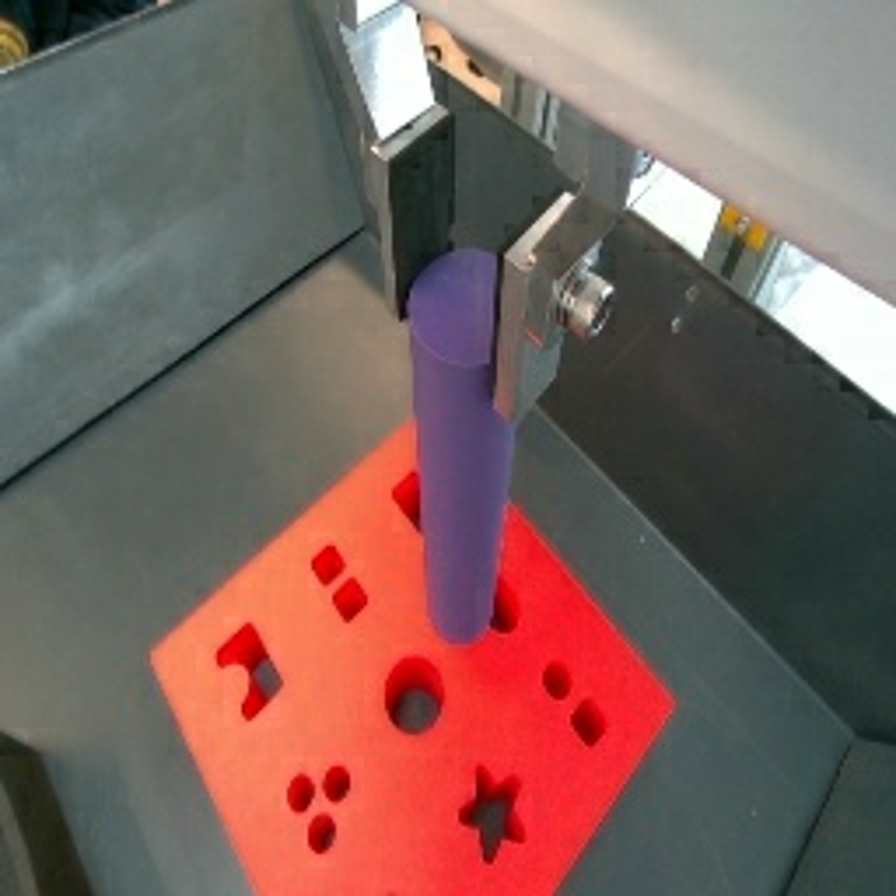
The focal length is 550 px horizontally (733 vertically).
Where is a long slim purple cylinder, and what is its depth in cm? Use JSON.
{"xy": [463, 449], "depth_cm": 16.5}
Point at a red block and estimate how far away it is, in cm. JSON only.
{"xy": [341, 743], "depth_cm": 31.4}
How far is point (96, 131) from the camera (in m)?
0.459
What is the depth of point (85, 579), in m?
0.407
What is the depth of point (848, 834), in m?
0.320
